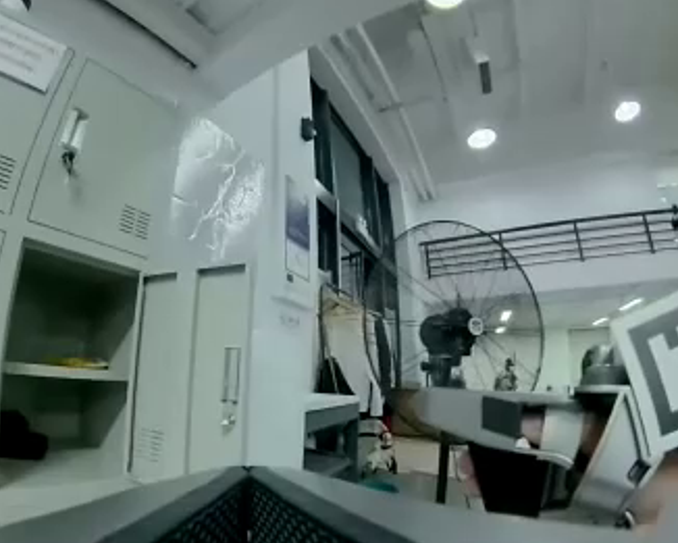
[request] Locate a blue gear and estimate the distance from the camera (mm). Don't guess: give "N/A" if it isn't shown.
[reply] N/A
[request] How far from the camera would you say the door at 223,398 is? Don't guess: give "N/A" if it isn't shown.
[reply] 453 mm
